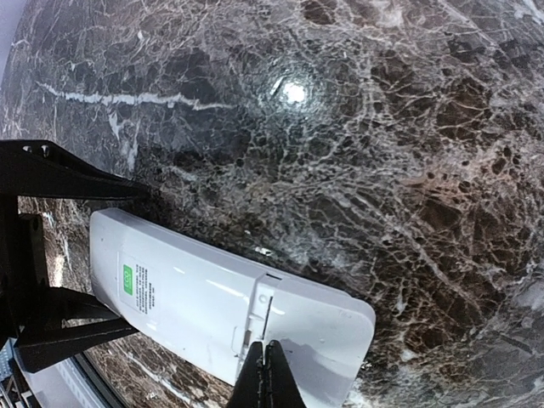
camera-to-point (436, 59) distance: 0.08m.
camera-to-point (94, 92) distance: 0.17m.
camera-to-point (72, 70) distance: 0.19m.
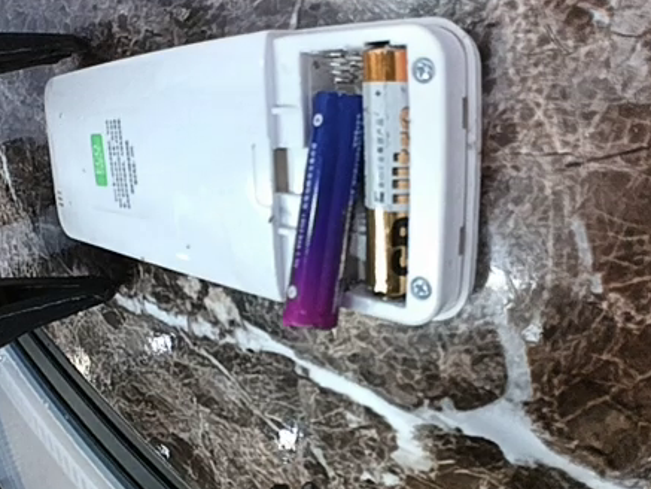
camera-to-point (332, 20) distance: 0.10m.
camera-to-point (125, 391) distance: 0.20m.
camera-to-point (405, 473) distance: 0.12m.
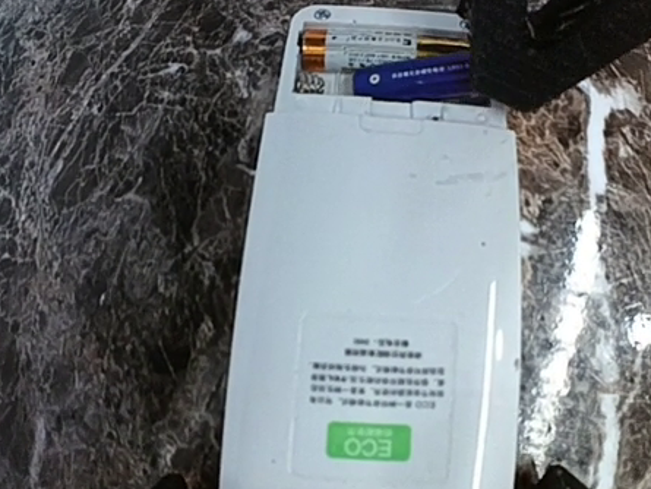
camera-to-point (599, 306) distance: 0.10m.
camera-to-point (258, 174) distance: 0.10m.
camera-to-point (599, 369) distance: 0.10m.
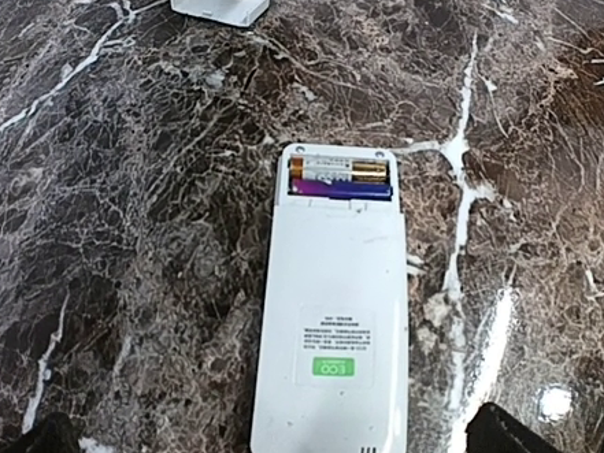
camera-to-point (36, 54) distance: 0.26m.
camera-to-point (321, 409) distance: 0.16m.
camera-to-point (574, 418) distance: 0.17m.
